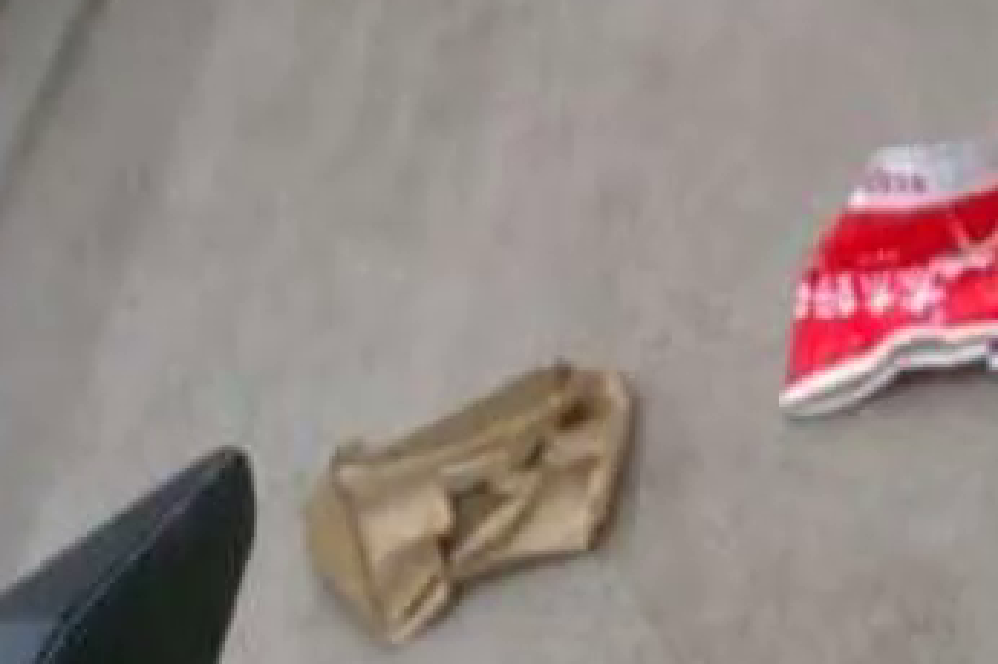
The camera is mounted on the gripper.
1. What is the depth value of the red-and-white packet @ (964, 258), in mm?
686 mm
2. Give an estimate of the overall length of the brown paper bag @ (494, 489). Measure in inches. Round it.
7 in
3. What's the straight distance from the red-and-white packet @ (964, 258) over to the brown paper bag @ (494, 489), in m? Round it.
0.24 m
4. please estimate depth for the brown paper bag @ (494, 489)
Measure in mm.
707 mm
